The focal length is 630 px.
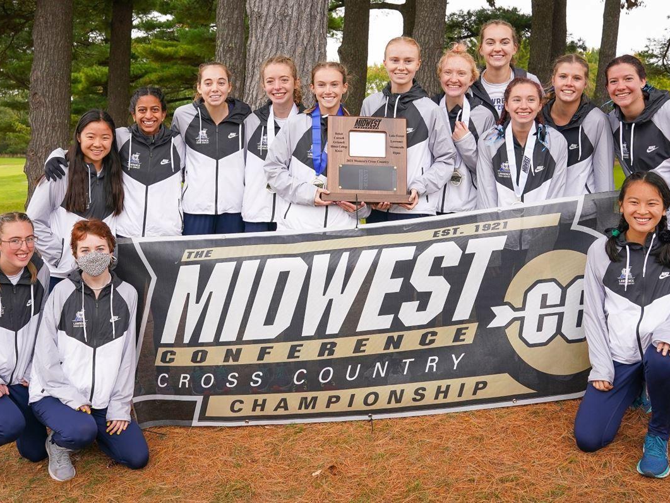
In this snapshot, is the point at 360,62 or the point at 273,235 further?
the point at 360,62

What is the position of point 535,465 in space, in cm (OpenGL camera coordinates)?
(113, -121, -353)

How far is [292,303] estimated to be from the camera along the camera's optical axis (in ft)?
13.5

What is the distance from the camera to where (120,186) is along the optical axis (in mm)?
4358

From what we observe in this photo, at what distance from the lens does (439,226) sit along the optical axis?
4.10 meters

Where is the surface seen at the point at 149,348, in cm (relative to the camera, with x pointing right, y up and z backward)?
(-122, -64, -419)

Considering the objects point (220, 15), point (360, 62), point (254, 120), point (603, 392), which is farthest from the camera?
point (360, 62)

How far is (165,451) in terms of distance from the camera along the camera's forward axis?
3.92 meters

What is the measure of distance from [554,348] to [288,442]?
72.5 inches

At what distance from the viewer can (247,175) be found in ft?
15.1

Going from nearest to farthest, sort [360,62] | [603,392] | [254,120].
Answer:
[603,392]
[254,120]
[360,62]

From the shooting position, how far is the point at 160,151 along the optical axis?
176 inches

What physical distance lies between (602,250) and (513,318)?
28.7 inches

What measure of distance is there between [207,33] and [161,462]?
43.4ft

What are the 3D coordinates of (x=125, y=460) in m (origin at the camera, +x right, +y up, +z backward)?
(-1.23, -1.23, -3.74)

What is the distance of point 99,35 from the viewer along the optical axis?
1877cm

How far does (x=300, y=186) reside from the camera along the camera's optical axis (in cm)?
426

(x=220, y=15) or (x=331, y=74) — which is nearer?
(x=331, y=74)

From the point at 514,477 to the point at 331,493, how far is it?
1011 mm

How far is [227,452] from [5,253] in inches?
69.3

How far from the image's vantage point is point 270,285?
413cm

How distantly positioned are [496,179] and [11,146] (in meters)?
46.7

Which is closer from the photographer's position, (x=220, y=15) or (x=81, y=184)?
(x=81, y=184)
